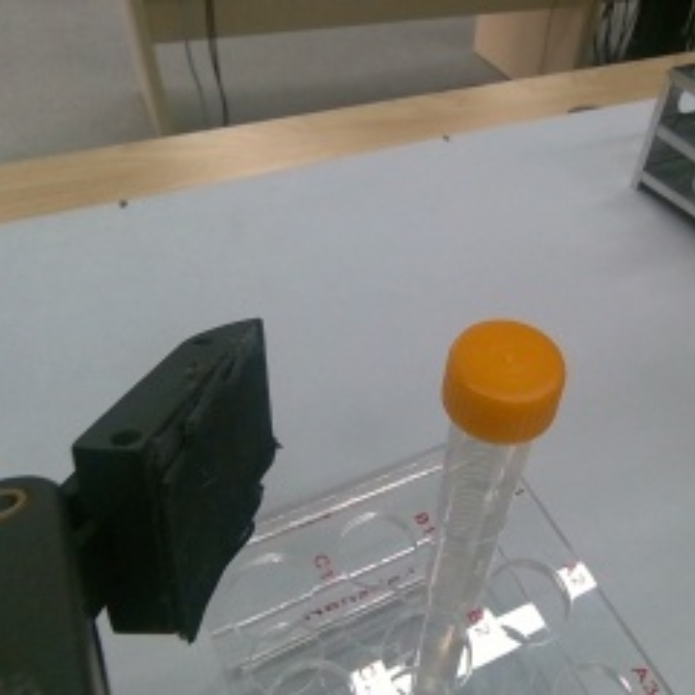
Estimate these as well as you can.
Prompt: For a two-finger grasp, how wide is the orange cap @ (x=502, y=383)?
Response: 2.0 cm

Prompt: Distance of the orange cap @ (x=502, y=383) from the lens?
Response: 10.5 cm

